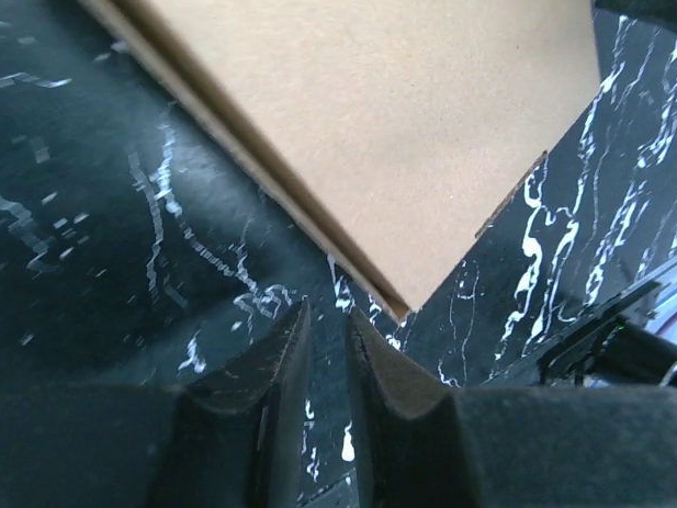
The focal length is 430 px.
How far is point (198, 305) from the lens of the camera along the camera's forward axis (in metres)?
0.155

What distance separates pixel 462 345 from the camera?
27.6cm

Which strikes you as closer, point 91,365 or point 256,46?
point 256,46

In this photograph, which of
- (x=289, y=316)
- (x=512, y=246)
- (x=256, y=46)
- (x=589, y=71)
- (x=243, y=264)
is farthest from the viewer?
(x=512, y=246)

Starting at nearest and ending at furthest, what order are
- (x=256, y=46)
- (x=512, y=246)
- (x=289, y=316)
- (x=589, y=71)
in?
(x=256, y=46) → (x=289, y=316) → (x=589, y=71) → (x=512, y=246)

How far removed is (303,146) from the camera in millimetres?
117

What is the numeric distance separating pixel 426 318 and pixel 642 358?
0.866ft

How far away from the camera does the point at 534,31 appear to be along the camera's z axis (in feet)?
0.503

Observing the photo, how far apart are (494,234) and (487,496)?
233 mm

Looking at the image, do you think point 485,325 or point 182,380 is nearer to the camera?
point 182,380

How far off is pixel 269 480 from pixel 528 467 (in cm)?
4.7

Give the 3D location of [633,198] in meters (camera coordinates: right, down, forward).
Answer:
(0.232, -0.044, 0.339)

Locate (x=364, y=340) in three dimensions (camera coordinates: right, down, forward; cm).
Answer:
(0.6, 2.1, 10.4)

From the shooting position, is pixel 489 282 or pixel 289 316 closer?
pixel 289 316

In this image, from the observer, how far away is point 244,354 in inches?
3.74

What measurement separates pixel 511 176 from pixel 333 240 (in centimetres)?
8.4

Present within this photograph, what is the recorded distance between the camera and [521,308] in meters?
0.303

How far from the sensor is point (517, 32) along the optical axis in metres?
0.149

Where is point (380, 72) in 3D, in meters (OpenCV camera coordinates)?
(0.012, -0.052, 0.123)

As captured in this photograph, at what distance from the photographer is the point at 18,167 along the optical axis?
108mm

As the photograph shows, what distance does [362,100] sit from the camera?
0.123 m

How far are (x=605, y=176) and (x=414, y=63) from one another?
0.764 ft

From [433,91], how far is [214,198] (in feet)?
0.259
